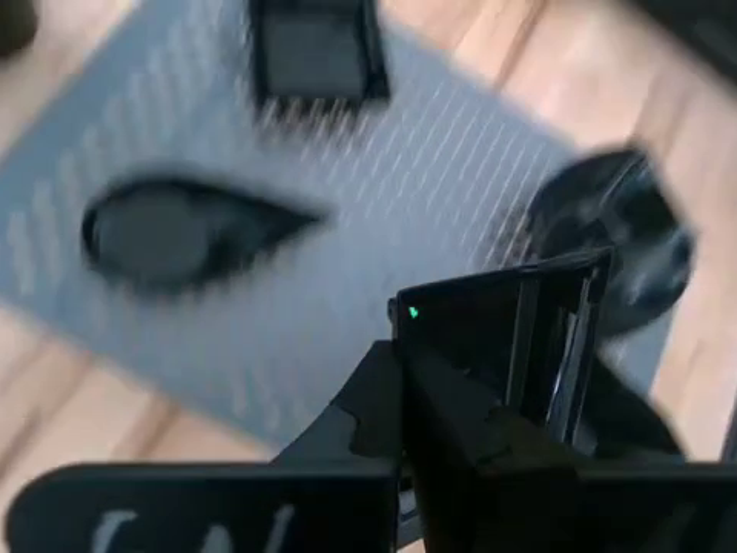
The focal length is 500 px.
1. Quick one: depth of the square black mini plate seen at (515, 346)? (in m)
0.121 metres
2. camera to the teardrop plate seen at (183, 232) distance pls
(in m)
0.200 metres
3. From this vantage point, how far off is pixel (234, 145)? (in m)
0.228 metres
